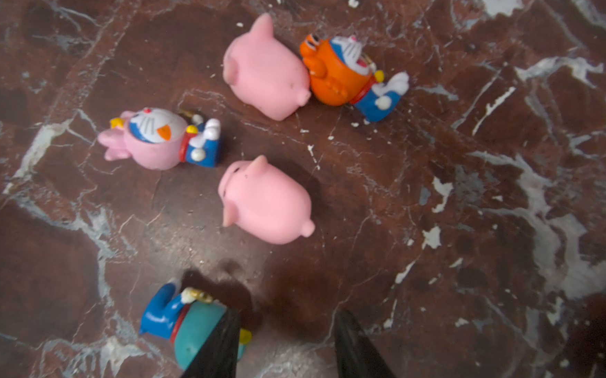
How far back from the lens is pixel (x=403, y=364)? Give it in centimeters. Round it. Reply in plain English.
The z-distance from the camera to pixel (x=403, y=364) is 12 cm.

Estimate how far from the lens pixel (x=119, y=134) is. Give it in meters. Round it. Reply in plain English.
Pixel (x=119, y=134) sits 0.10 m from the camera.

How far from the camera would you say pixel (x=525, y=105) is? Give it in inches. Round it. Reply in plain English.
The distance from the camera to pixel (x=525, y=105) is 5 in.

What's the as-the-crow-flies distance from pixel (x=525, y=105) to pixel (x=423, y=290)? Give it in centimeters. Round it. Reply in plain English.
Going straight from pixel (x=525, y=105) to pixel (x=423, y=290) covers 11 cm.

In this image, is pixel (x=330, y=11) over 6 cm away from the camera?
Yes

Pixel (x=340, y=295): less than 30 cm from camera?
Yes

